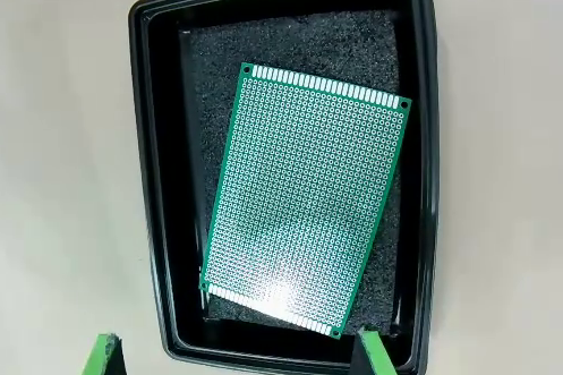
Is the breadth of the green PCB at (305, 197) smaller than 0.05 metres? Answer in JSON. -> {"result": false}
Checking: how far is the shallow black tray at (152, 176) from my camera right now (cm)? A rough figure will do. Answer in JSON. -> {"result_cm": 20}
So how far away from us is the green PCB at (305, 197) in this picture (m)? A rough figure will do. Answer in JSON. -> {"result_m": 0.19}
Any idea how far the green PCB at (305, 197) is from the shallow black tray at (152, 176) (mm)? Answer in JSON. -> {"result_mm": 75}
